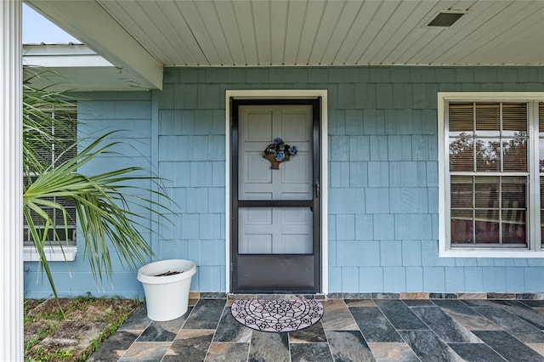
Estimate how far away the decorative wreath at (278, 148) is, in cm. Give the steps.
Opposite edges: (268, 144), (292, 156)
Physical size ≈ 28.0 cm
Size in pixels = √((292 - 268)² + (156 - 144)²) = 27 px
Focal length ≈ 290 px
Depth = focal length · physical size / size in pixels = 290 · 28.0 / 27 = 300.7 cm
